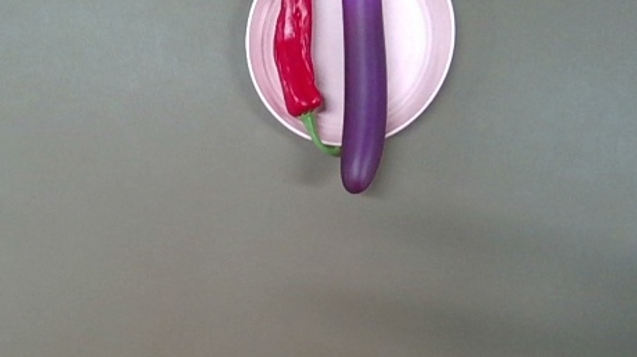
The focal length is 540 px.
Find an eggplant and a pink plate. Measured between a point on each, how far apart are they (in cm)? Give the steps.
Eggplant: pixel (364, 112), depth ≈ 49.5 cm
Pink plate: pixel (420, 26), depth ≈ 52.1 cm
Difference across the image ≈ 11.0 cm
Depth difference = 52.1 - 49.5 = 2.6 cm
Distance = sqrt(difference across the image^2 + depth difference^2) = sqrt(11.0^2 + 2.6^2) = 11.3 cm
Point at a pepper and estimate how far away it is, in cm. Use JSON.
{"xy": [303, 100], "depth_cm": 52.5}
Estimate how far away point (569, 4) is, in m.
0.513
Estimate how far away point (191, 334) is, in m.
0.630
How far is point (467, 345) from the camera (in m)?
0.602
